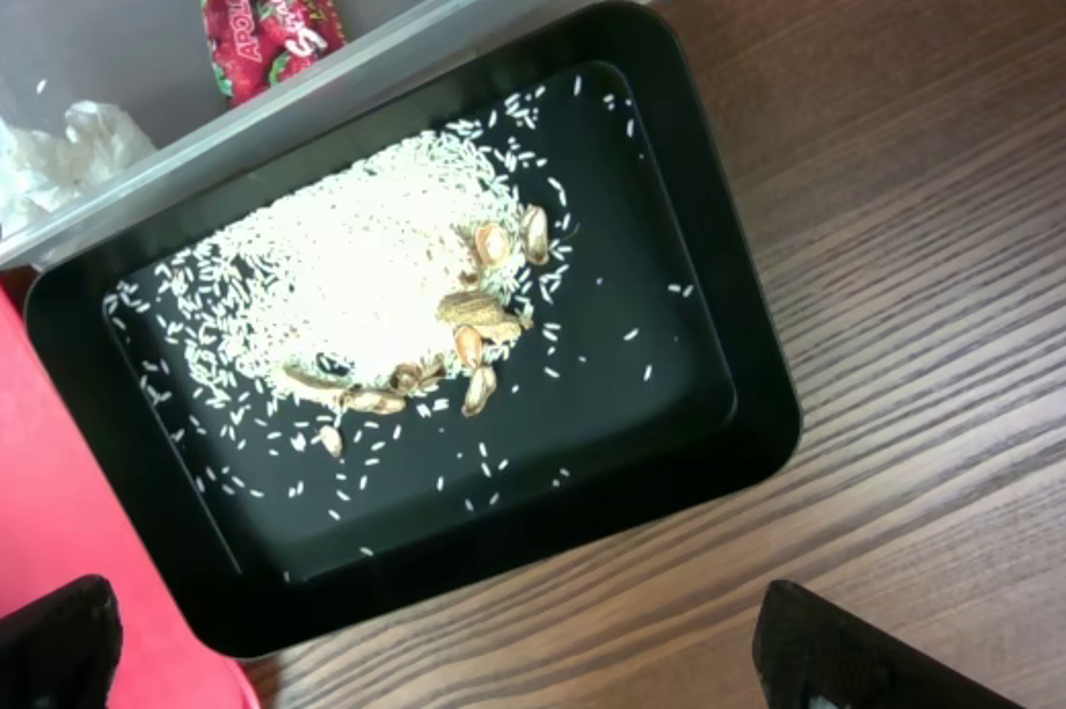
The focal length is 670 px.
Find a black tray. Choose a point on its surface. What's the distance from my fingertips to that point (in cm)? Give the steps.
Where the fingertips would meet: pixel (434, 611), depth ≈ 9.5 cm
Black tray: pixel (663, 441), depth ≈ 29.6 cm
Forward = object depth − fingertip depth = 29.6 − 9.5 = 20.1 cm
Right of the fingertips ≈ 10.1 cm
Down from the fingertips ≈ -0.2 cm
Distance = √(forward² + right² + down²) = √(20.1² + 10.1² + (-0.2)²) = 22.5 cm
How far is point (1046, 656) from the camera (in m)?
0.306
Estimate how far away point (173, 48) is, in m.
0.271
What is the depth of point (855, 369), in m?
0.284
